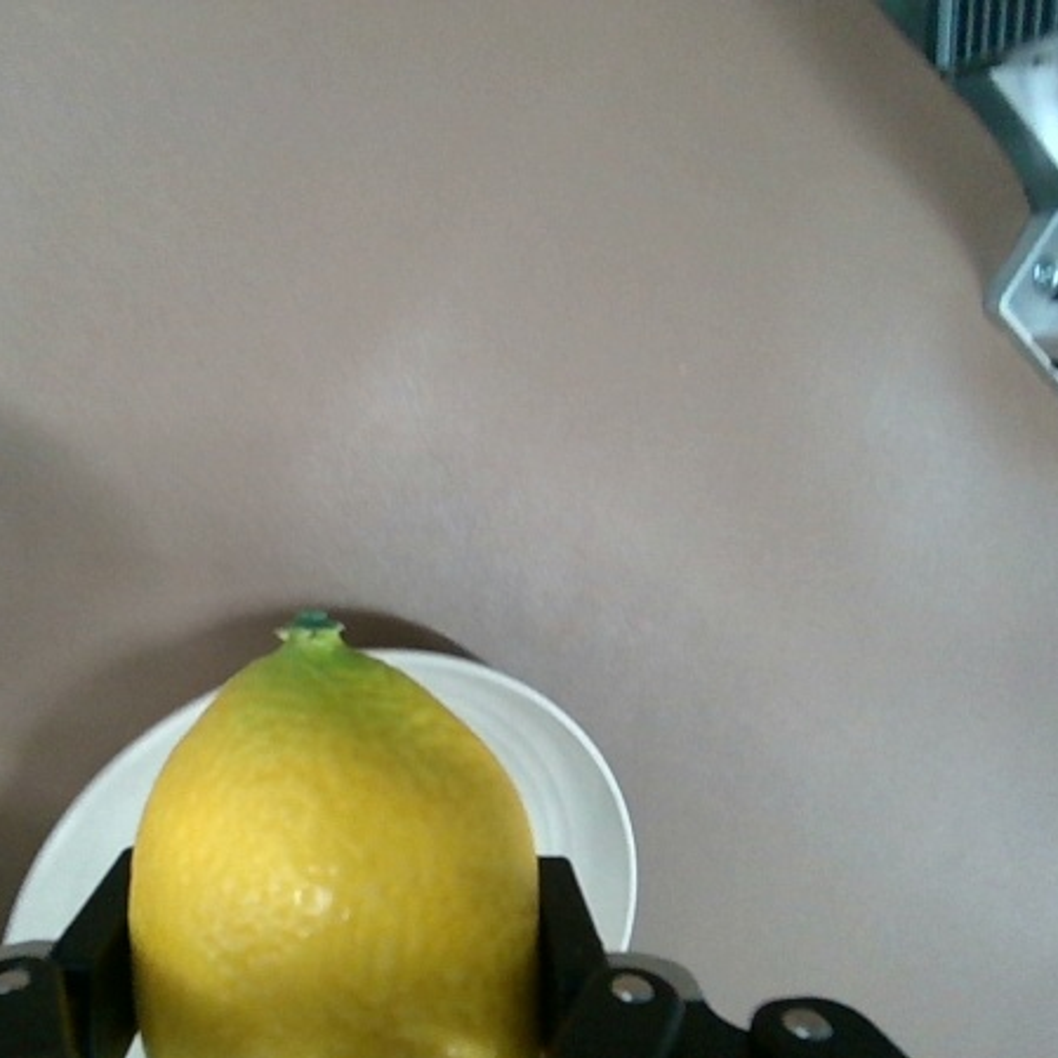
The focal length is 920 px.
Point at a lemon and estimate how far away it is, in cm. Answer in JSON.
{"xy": [335, 882], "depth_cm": 11.6}
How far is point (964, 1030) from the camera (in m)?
0.444
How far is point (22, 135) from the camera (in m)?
0.219
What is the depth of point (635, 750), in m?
0.329
